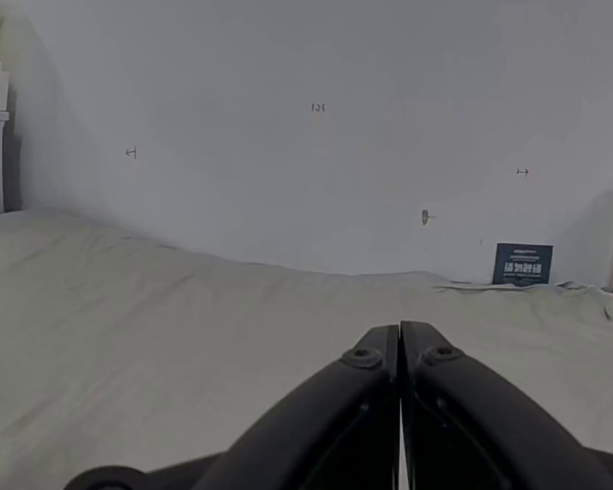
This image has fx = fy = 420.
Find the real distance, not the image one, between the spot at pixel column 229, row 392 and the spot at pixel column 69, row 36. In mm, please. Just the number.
1425
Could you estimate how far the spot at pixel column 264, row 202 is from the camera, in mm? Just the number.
1261
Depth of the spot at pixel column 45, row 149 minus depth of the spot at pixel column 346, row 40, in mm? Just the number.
381
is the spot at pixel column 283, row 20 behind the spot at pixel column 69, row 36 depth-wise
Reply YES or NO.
NO
